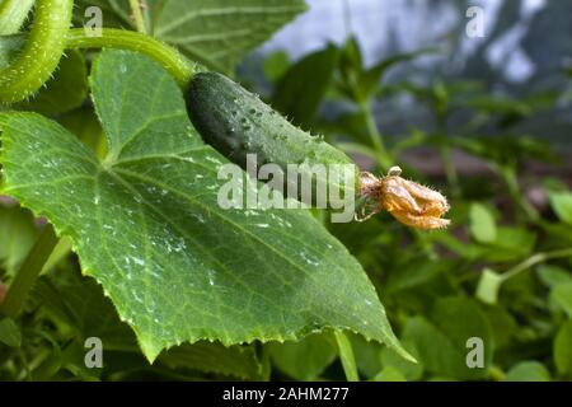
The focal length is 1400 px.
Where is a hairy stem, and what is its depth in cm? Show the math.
Pixel: (139, 46)
Opposite edges: (70, 29), (195, 68)
Span in pixels = √((195 - 70)² + (68 - 29)²) = 131 px
Physical span ≈ 4.5 cm
Depth = focal length × physical span / span in pixels = 1400 × 4.5 / 131 = 48.1 cm
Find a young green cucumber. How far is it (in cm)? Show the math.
Pixel: (266, 137)
Opposite edges: (188, 90), (356, 191)
Span in pixels = √((356 - 188)² + (191 - 90)²) = 196 px
Physical span ≈ 6.8 cm
Depth = focal length × physical span / span in pixels = 1400 × 6.8 / 196 = 48.6 cm
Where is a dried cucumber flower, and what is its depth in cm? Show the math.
Pixel: (403, 200)
Opposite edges: (361, 186), (449, 220)
Span in pixels = √((449 - 361)² + (220 - 186)²) = 94 px
Physical span ≈ 3.4 cm
Depth = focal length × physical span / span in pixels = 1400 × 3.4 / 94 = 50.6 cm
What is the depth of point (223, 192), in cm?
51.8
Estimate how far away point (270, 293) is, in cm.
48.6
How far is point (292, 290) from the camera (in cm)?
48.9
